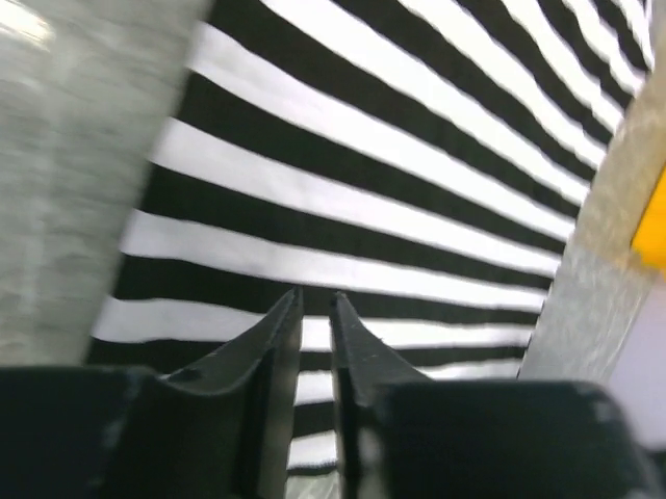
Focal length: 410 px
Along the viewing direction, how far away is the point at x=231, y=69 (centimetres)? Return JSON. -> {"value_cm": 16.9}
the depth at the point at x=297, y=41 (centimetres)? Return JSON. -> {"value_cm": 18.1}
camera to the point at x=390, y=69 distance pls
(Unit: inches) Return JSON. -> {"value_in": 8.5}
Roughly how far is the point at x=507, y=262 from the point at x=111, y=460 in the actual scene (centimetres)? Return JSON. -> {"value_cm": 36.5}
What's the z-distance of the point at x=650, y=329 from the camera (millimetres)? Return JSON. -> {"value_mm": 681}
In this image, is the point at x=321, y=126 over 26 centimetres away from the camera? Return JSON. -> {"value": false}
